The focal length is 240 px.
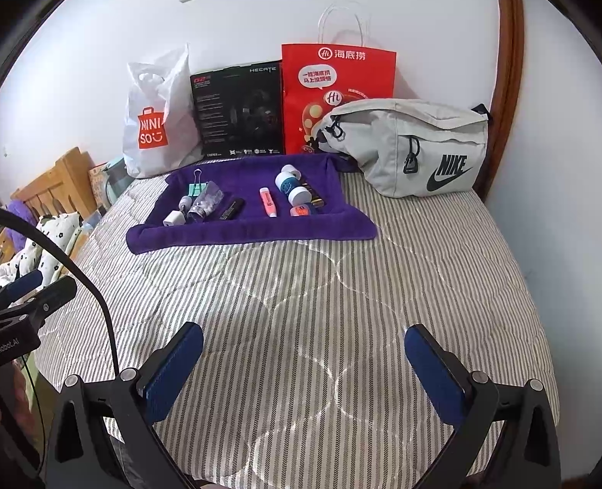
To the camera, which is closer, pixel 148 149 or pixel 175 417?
pixel 175 417

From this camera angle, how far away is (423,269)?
301mm

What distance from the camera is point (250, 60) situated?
16.63 inches

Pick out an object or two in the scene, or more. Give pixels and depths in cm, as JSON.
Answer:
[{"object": "grey Nike bag", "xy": [411, 149], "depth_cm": 34.4}]

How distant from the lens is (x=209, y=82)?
409 millimetres

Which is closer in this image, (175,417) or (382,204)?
(175,417)

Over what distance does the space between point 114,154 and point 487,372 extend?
1.115 metres

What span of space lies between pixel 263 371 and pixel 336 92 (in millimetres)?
484

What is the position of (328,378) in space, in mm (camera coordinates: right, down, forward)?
(27, 135, 211)

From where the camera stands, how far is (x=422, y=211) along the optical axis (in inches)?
15.49

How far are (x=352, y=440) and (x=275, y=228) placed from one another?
279 millimetres

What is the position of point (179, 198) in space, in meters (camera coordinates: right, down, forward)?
(-0.244, -0.096, 0.428)

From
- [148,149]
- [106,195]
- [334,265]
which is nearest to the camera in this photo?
[334,265]

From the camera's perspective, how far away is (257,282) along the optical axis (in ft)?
0.976

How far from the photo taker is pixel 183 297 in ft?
0.923

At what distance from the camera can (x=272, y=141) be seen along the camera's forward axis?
514mm

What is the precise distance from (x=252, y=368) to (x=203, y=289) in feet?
0.416

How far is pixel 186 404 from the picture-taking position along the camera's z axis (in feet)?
0.609
